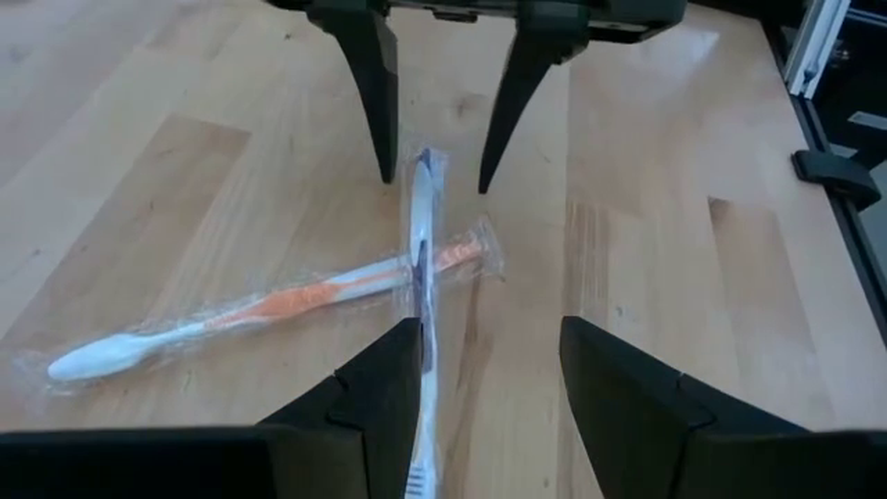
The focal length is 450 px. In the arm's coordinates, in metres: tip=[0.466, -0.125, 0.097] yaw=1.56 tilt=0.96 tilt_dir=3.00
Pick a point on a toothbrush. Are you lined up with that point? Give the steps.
Toothbrush: at (112, 354)
Spot straight below the gripper: (428, 427)
Gap right in the picture: about -0.130 m
Gap up in the picture: about 0.022 m
Picture right, in the arm's axes = (cos(yaw), sin(yaw)) = (cos(1.56), sin(1.56)) = (0.011, 1.000)
Picture up, in the arm's axes = (-sin(yaw), cos(yaw)) = (-1.000, 0.011)
Move = gap right * picture right + gap up * picture up = -0.130 * (0.011, 1.000) + 0.022 * (-1.000, 0.011) = (-0.023, -0.130) m
Goal = tip + move = (0.466, -0.125) + (-0.023, -0.130) = (0.443, -0.255) m
Distance to move = sqrt((-0.023)^2 + (-0.130)^2) = 0.132 m
Lined up (within 0.02 m)? 0.132 >= 0.02, so no
